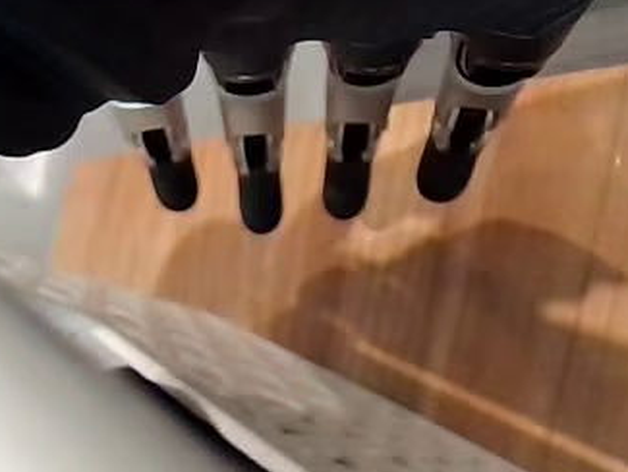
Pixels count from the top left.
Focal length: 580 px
Q: Depth check: which is nearer the camera, the point at 2,378 or the point at 551,240?
A: point at 2,378
Q: Depth check: which is nearer the camera, the point at 576,442 or the point at 408,327?
A: point at 576,442
Q: What distance separates the point at 547,316 from the camera, in mm? Digits only.
A: 204
Q: Can you tell how far the point at 530,258 is from the camera, in mm? Digits only.
A: 212
Q: Estimate the camera's range to the point at 588,153. In mm, please. Digits only.
A: 211
